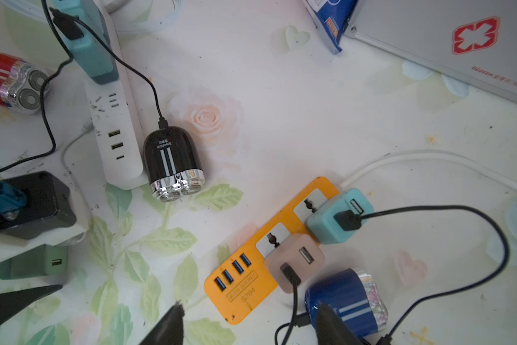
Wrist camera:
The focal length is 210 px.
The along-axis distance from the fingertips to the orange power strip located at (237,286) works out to 8cm.
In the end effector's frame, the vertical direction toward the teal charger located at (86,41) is up.
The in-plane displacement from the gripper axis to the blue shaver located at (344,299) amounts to 9cm right and 8cm down.
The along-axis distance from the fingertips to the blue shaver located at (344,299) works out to 7cm.
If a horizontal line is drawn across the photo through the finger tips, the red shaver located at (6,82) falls above it.
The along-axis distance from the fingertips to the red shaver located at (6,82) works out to 19cm.
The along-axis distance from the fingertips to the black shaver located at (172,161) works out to 14cm.
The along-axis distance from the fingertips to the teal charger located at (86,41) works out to 17cm.
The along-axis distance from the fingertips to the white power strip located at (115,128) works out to 17cm.
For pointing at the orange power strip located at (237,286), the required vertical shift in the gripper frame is down.
